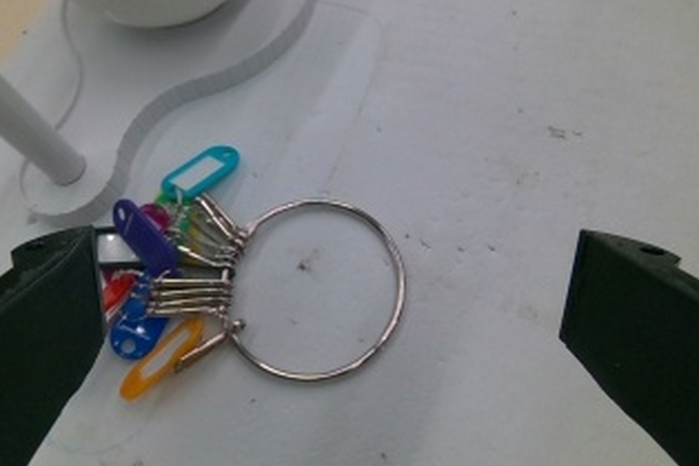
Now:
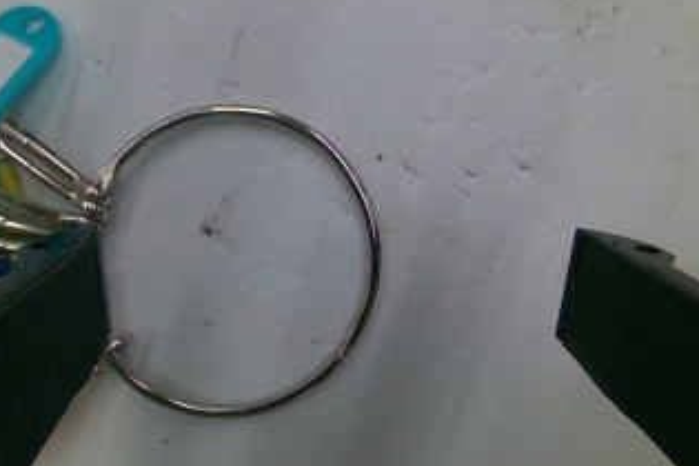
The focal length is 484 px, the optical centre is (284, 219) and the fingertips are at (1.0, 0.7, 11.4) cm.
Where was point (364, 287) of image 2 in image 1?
[395, 307]
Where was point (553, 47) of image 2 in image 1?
[504, 189]
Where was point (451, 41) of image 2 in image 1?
[448, 181]
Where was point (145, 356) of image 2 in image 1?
[250, 340]
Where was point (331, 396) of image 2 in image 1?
[368, 379]
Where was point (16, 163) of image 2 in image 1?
[206, 214]
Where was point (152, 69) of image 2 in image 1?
[284, 180]
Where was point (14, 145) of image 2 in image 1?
[208, 203]
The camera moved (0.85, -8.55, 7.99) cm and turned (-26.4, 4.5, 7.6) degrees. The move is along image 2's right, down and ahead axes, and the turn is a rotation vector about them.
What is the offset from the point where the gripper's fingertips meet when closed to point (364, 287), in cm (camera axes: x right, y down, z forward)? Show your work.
Same point in image 1: (395, 307)
Lens distortion: small
Without the rotation = (395, 307) rotated by (26.4, -4.5, -7.6) degrees = (353, 67)
Disparity in y = 67 - 287 = -220 px
Pixels from centre = 67 - 219 = -152 px
Depth = (focal length * move down - pixels from centre * move ahead) / disparity = (484 * (-8.55) - (-152) * 7.99) / (-220) = (-4138.2 - (-1214.48)) / (-220) = -2923.72 / (-220) = 13.3 cm
Right of the camera = (x - centre x) * depth / focal length = (364 - 284) * 13.3 / 484 = 2.2 cm
Down from the camera = (y - centre y) * depth / focal length = (287 - 219) * 13.3 / 484 = 1.9 cm
Offset = (right, down, depth) - fingertips = (2.2, 1.9, 13.3) - (1.0, 0.7, 11.4) = (1.2, 1.2, 1.9) cm
Between the fingers? no
